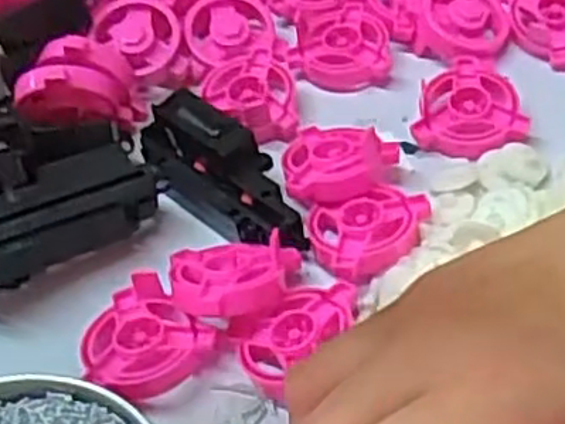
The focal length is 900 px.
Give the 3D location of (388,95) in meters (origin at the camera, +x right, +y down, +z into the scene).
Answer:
(0.056, -0.060, 0.467)

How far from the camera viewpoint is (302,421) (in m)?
0.248

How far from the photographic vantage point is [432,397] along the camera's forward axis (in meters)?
0.218

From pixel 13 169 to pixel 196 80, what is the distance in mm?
121

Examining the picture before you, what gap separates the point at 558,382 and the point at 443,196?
0.646 ft

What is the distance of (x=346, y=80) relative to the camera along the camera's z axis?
470 millimetres

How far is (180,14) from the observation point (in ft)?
1.641

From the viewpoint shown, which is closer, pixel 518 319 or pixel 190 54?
pixel 518 319

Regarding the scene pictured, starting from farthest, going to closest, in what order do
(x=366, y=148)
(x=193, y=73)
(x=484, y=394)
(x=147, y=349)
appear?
1. (x=193, y=73)
2. (x=366, y=148)
3. (x=147, y=349)
4. (x=484, y=394)

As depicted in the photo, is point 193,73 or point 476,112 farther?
point 193,73

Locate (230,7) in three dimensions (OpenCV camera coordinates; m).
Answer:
(-0.028, -0.111, 0.497)

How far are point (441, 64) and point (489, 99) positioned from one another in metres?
0.047

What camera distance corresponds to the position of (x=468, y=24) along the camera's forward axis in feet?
1.515

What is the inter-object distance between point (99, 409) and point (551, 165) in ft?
0.736

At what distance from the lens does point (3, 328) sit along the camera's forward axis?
1.328ft

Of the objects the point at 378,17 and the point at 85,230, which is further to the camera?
the point at 378,17

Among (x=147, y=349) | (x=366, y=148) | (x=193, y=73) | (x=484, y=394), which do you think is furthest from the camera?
(x=193, y=73)

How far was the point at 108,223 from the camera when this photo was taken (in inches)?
15.74

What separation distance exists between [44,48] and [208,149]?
0.105 m

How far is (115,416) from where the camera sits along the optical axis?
344 mm

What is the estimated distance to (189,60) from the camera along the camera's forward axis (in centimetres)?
47.6

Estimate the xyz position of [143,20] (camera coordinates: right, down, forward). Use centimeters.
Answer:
(-7.2, -10.0, 48.4)
